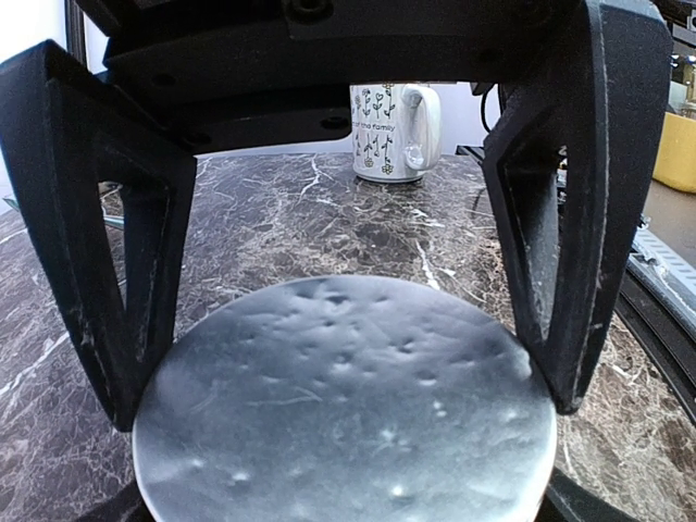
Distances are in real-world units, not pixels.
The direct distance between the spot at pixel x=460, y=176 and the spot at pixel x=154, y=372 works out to 426 mm.
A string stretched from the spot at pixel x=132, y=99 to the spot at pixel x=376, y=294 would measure 76 mm.
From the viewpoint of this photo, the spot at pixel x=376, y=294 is 88 mm away.
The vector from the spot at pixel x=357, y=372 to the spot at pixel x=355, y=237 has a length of 217 mm.
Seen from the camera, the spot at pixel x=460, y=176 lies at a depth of 432 mm.
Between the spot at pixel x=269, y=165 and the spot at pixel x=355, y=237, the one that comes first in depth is the spot at pixel x=355, y=237.
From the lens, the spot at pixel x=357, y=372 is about 70 mm away.
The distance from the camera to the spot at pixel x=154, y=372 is 72 mm.
